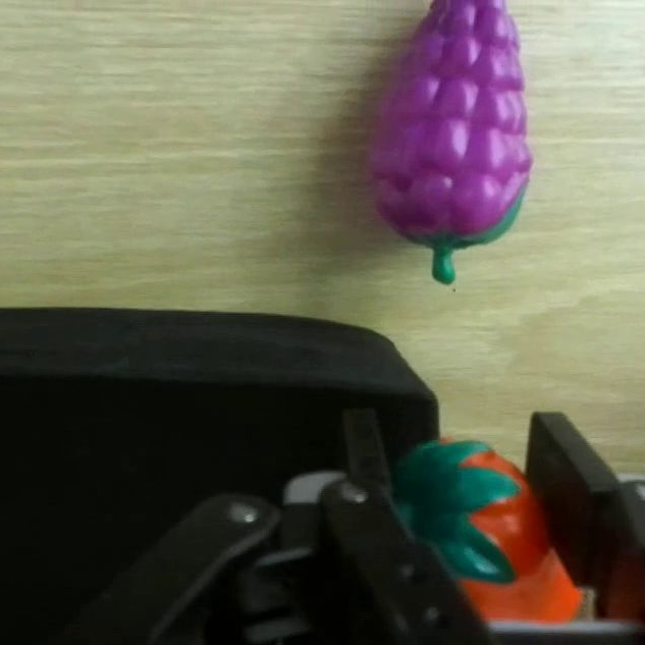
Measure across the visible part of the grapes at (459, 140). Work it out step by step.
True size ≈ 4.2 cm
Edge pixels: (371, 149), (526, 134)
Size in pixels = √((526 - 371)² + (149 - 134)²) = 156 px
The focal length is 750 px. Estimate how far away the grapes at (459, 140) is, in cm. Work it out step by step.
Depth = focal length · true size / size in pixels = 750 · 4.2 / 156 = 20.2 cm
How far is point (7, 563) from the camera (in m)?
0.25
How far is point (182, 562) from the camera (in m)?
0.11
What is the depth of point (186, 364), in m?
0.18
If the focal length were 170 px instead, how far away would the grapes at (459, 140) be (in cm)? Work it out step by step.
Depth = focal length · true size / size in pixels = 170 · 4.2 / 156 = 4.6 cm
